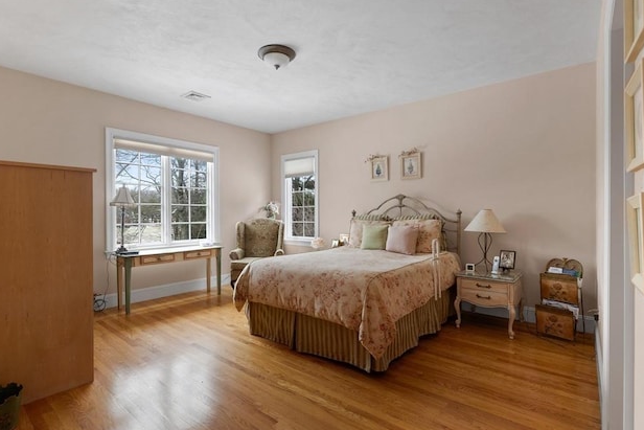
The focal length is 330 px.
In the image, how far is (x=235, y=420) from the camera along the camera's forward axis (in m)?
1.91

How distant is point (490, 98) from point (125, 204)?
440 centimetres

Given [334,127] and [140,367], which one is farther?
[334,127]

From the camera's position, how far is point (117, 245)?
166 inches

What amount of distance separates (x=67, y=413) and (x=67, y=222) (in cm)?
118

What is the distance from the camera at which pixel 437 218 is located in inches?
158

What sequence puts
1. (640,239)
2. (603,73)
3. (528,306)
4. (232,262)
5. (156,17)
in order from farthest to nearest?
1. (232,262)
2. (528,306)
3. (156,17)
4. (603,73)
5. (640,239)

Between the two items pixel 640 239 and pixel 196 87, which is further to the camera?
pixel 196 87

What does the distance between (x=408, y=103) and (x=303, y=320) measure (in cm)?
313

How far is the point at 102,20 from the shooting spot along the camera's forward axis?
8.24 ft

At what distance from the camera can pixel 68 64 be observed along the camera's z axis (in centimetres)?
326

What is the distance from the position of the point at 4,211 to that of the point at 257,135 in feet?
13.8

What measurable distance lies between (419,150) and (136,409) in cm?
390

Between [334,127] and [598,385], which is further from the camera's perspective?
[334,127]

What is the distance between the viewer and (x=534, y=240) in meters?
3.52

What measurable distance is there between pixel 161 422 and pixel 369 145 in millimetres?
3981

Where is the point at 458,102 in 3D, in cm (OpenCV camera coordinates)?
(163, -135, 400)

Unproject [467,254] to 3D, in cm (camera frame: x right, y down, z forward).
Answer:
(173, 47, 394)

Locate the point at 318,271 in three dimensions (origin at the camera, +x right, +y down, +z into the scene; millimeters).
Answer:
(-31, 464, 2716)

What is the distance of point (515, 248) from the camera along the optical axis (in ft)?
11.9

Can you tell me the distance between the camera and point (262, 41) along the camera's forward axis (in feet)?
9.22

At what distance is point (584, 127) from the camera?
3240mm

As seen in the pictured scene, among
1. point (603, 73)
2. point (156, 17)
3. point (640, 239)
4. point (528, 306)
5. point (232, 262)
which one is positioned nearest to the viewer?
point (640, 239)
